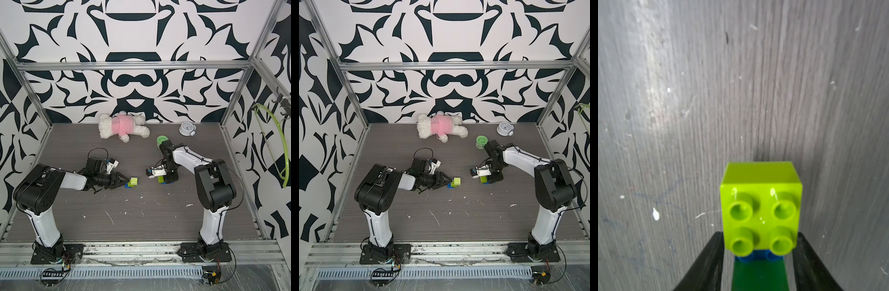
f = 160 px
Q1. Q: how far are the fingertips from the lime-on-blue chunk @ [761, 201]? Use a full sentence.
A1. The lime-on-blue chunk @ [761, 201] is located 0.044 meters from the end effector's fingertips.

